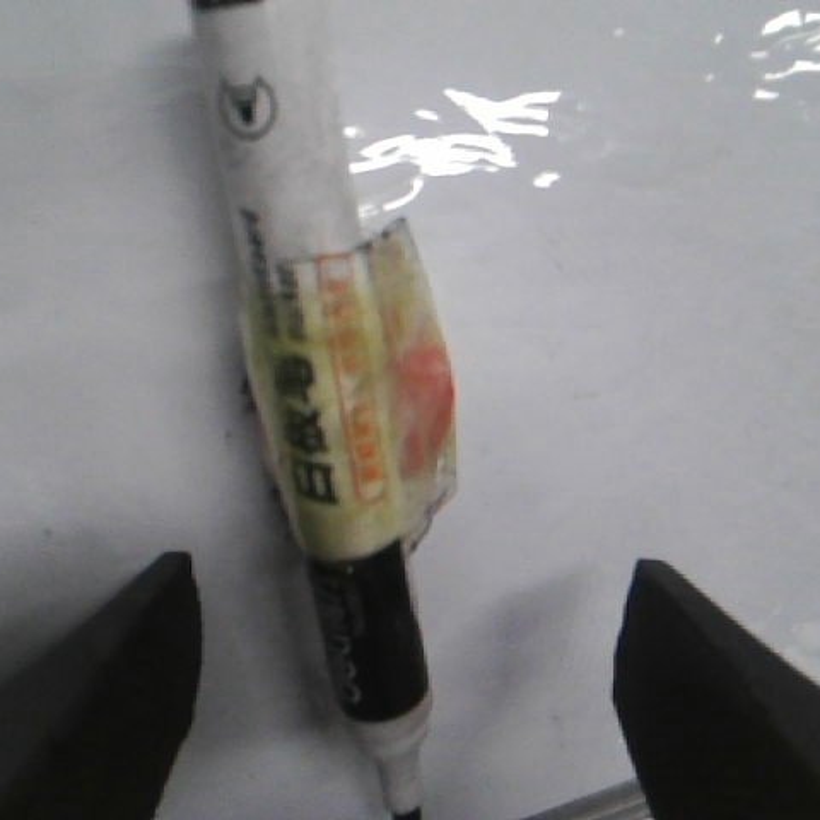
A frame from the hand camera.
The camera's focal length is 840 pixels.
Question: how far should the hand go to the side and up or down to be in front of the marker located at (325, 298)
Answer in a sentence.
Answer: Go 10 mm left and 44 mm up.

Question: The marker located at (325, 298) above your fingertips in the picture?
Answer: Yes.

